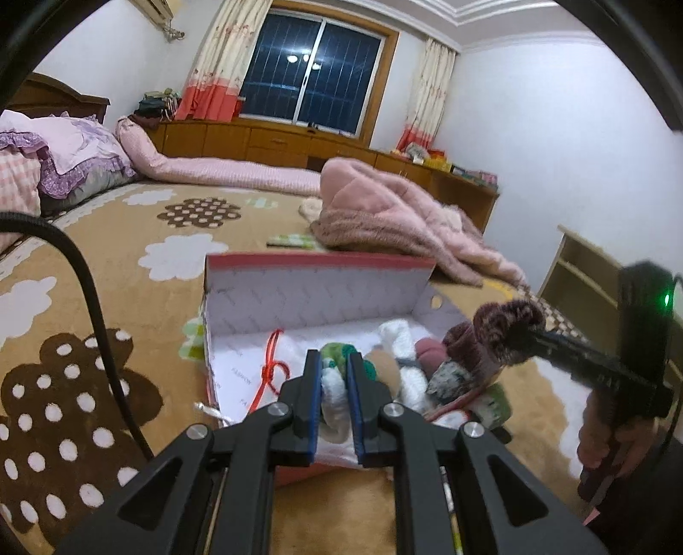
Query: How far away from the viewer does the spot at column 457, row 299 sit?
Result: Roughly 452 mm
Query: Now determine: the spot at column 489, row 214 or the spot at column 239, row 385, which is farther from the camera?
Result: The spot at column 489, row 214
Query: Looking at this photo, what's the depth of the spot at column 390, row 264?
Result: Roughly 296 mm
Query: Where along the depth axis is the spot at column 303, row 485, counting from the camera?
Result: Roughly 144 mm
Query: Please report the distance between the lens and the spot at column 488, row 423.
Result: Roughly 182 mm
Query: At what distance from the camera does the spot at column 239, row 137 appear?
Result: Roughly 1819 mm
